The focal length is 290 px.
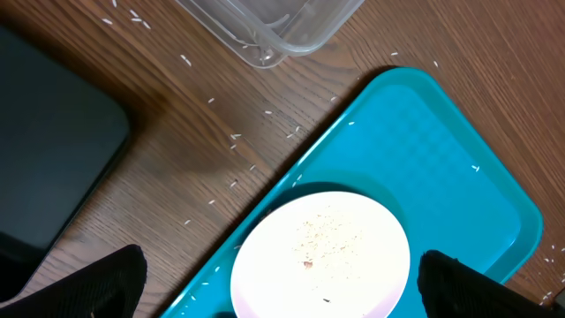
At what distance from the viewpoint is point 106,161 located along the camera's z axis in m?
0.24

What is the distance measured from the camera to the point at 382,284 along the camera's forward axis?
12.58 inches

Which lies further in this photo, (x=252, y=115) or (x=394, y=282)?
(x=394, y=282)

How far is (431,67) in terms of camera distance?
11.07 inches

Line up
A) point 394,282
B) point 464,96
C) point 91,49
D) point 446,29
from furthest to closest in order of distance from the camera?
point 394,282 → point 464,96 → point 446,29 → point 91,49

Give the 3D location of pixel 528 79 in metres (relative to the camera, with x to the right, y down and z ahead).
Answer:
(0.264, -0.087, 0.306)

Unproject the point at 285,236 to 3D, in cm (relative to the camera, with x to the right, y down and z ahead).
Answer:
(0.2, 7.5, 28.3)

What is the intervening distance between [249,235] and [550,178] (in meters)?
0.37

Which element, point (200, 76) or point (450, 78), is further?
point (450, 78)

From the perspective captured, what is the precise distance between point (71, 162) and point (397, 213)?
1.030ft

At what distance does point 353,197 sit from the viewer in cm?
28.4

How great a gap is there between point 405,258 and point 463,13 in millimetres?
254

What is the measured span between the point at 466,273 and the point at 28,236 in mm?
316

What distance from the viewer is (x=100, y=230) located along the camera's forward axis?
0.840 ft

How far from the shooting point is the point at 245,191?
0.27m

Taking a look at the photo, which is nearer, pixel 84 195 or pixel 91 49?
pixel 91 49

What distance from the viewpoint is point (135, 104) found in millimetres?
237

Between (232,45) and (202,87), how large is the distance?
43mm

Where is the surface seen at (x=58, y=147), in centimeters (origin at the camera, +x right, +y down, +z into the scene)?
(-18.3, -1.0, 23.1)

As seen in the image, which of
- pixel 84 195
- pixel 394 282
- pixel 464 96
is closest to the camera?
pixel 84 195

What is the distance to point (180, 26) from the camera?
0.23m

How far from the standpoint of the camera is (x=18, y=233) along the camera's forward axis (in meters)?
0.24

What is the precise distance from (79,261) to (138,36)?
0.674 ft
